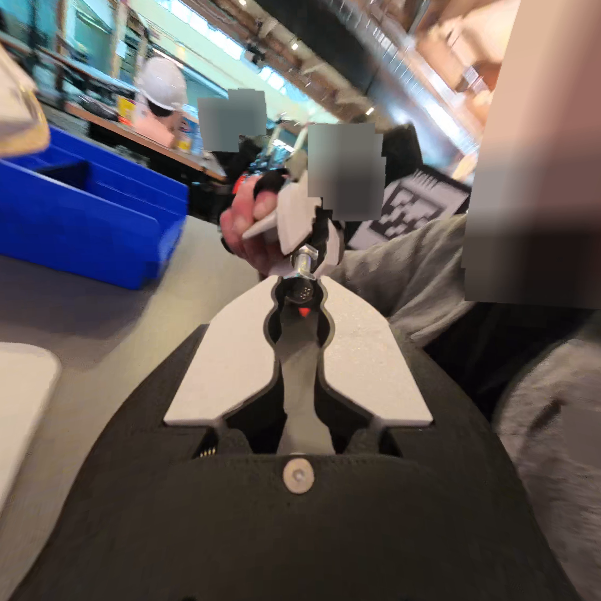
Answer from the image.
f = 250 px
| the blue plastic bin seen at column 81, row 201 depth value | 24 cm |
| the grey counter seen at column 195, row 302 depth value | 35 cm |
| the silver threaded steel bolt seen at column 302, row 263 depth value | 14 cm |
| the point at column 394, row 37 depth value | 304 cm |
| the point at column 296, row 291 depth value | 13 cm |
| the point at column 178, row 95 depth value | 132 cm |
